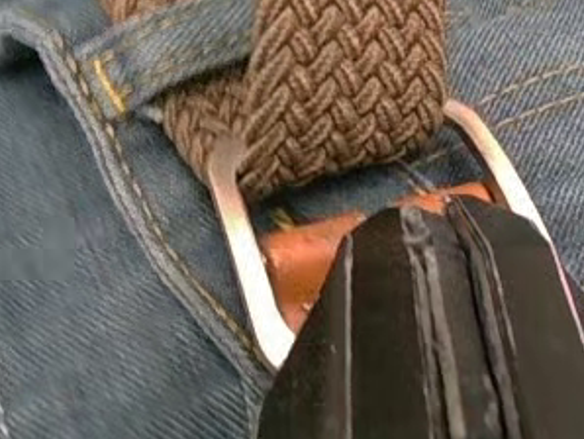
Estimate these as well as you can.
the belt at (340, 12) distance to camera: 3.8 inches
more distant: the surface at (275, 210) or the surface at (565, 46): the surface at (565, 46)
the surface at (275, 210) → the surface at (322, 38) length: 1.0 inches
